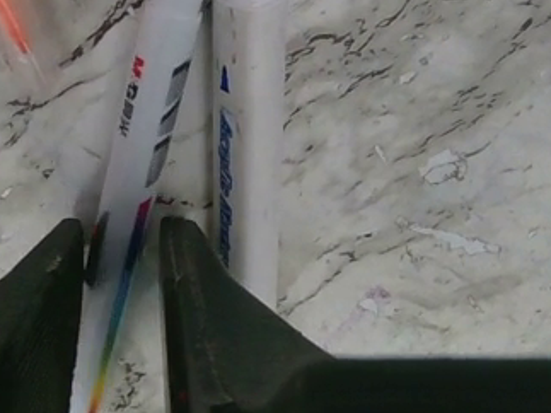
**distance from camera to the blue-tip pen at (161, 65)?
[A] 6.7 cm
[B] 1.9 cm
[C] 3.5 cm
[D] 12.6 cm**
D

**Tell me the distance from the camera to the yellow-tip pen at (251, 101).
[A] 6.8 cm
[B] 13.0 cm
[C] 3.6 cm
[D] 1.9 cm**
B

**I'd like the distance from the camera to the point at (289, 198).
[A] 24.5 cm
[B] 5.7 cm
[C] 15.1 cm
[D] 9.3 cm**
C

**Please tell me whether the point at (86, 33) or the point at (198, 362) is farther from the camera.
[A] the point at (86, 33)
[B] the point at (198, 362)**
A

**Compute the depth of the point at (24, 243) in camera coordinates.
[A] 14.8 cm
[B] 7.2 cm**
A

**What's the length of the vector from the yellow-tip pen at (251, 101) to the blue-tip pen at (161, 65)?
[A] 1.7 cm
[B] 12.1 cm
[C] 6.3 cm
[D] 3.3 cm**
A

